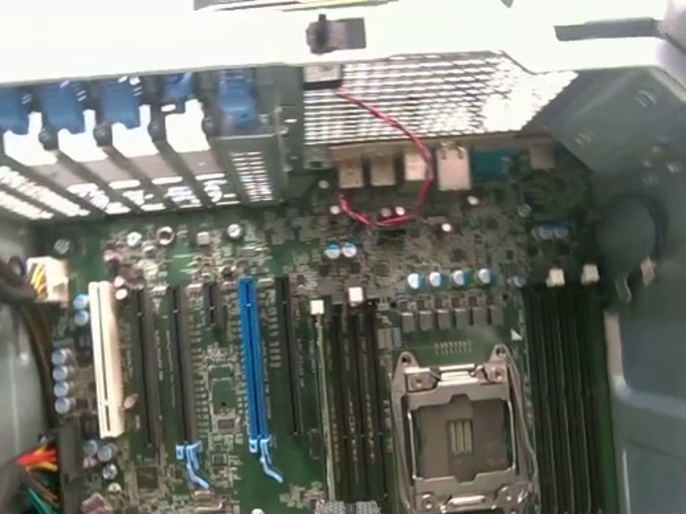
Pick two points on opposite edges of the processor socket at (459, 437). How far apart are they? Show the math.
True size ≈ 8.6 cm
Opposite edges: (453, 365), (467, 512)
Apparent size = √((467 − 453)² + (512 − 365)²) = 148 px
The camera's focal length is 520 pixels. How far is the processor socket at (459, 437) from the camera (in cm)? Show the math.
Distance from the camera = focal length × true size ÷ apparent size = 520 × 8.6 ÷ 148 = 30.2 cm
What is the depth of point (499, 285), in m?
0.312
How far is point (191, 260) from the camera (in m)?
0.308
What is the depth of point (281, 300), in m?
0.300
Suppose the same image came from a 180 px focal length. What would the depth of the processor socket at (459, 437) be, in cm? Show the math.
Distance from the camera = focal length × true size ÷ apparent size = 180 × 8.6 ÷ 148 = 10.5 cm
